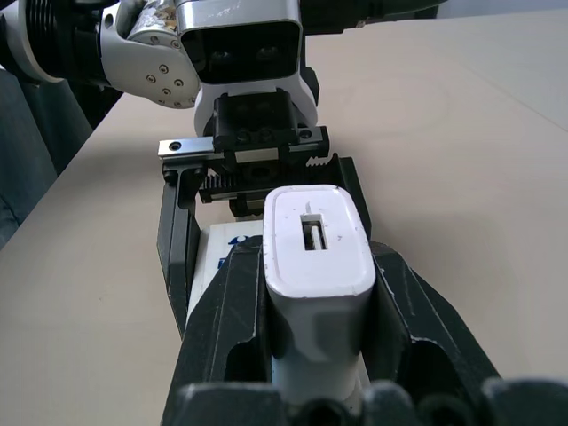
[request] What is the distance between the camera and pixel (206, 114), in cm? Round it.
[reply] 17 centimeters
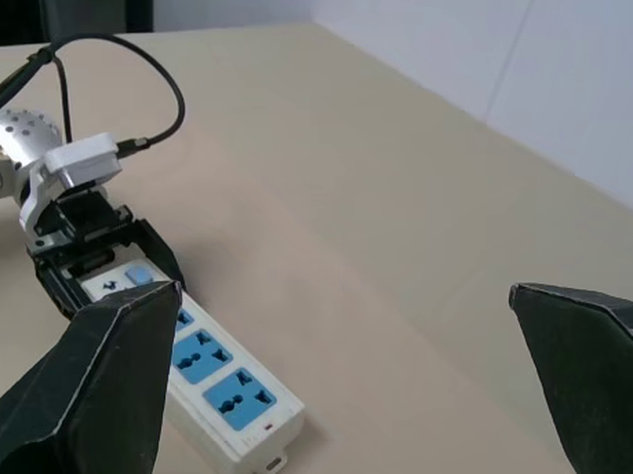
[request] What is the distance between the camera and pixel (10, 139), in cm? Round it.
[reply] 39 centimeters
